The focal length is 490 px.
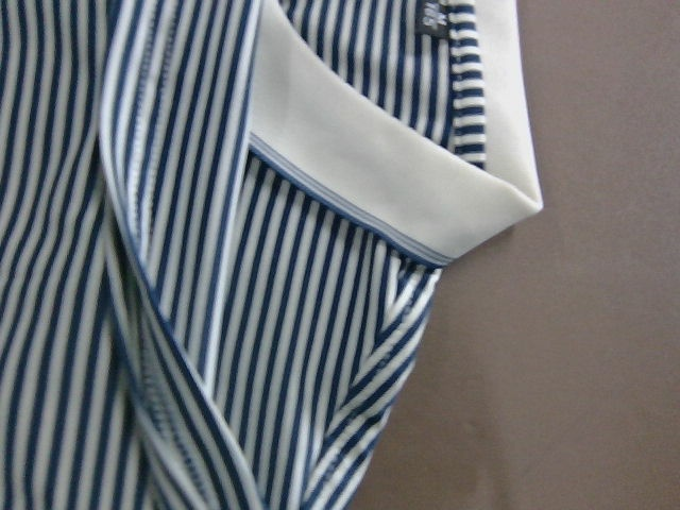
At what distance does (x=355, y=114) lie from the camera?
181 millimetres

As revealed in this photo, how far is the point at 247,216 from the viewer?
173 millimetres

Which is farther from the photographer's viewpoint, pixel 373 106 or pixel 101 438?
pixel 373 106

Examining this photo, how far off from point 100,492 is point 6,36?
15.8 centimetres

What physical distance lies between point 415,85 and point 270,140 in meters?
0.06

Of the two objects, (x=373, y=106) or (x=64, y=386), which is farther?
(x=373, y=106)

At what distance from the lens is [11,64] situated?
171mm

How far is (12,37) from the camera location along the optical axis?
172mm

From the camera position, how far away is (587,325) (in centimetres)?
18.6

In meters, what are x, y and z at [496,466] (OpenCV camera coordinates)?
(0.055, 0.076, 0.175)

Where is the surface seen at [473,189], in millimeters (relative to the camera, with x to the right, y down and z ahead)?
(47, -23, 176)

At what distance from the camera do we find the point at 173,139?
0.17 meters

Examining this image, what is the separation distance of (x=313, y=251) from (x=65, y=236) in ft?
0.27

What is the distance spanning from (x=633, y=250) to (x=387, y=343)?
0.11 meters

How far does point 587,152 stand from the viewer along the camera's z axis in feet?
0.64

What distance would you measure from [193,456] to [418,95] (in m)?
0.15

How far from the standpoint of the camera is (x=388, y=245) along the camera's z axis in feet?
0.58

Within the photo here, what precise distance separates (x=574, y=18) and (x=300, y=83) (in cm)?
11.6

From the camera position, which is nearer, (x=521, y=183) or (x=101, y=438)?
(x=101, y=438)

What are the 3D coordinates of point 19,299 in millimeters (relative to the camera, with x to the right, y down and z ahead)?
(-102, 15, 156)

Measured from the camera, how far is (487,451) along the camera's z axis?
176mm
